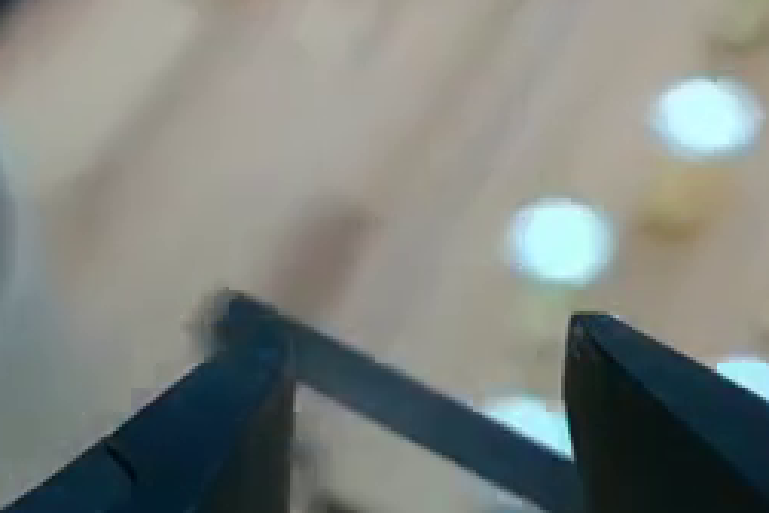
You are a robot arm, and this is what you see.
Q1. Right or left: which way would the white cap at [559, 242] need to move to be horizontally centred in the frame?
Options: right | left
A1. left

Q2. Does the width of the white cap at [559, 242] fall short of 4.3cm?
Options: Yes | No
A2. Yes

